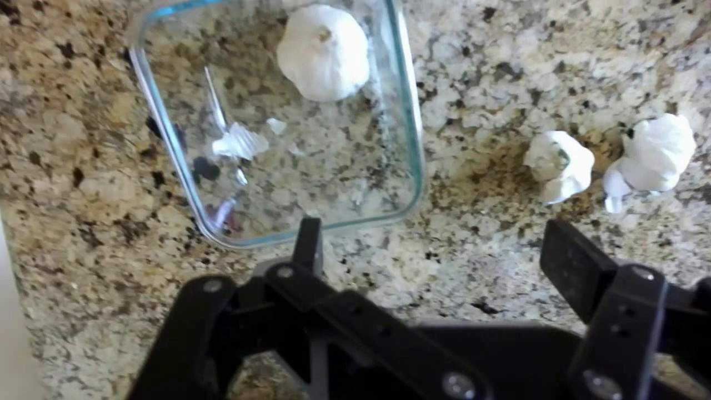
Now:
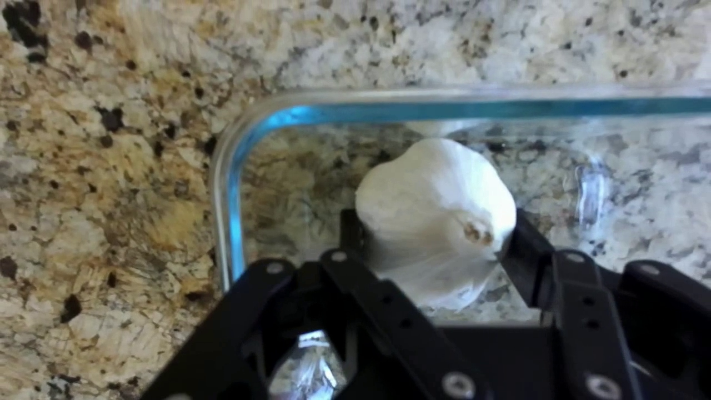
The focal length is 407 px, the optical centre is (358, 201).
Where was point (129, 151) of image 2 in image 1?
[82, 68]
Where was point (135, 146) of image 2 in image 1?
[84, 64]
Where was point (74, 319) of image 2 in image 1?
[82, 183]
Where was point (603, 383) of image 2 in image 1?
on the gripper
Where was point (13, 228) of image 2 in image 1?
[31, 132]
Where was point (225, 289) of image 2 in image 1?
[160, 142]
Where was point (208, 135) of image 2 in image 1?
[123, 49]
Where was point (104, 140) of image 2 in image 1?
[66, 64]
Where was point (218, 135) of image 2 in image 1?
[128, 47]
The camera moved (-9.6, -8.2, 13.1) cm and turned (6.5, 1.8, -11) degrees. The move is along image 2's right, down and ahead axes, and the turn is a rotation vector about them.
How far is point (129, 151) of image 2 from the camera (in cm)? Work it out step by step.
Match in image 1: (82, 68)
Lens distortion: small
Corrected for the turn = (82, 68) rotated by (-6.5, -1.8, 11) degrees = (100, 65)
Disparity in y = 65 - 151 = -86 px
Pixels from centre = 65 - 201 = -136 px
Depth = (focal length * move down - pixels from centre * move ahead) / disparity = (407 * (-8.2) - (-136) * 13.1) / (-86) = (-3337.4 - (-1781.6)) / (-86) = -1555.8 / (-86) = 18.1 cm
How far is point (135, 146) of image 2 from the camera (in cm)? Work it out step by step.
Match in image 1: (84, 64)
Lens distortion: small
Corrected for the turn = (84, 64) rotated by (-6.5, -1.8, 11) degrees = (103, 62)
Disparity in y = 62 - 146 = -84 px
Pixels from centre = 62 - 201 = -139 px
Depth = (focal length * move down - pixels from centre * move ahead) / disparity = (407 * (-8.2) - (-139) * 13.1) / (-84) = (-3337.4 - (-1820.9)) / (-84) = -1516.5 / (-84) = 18.1 cm
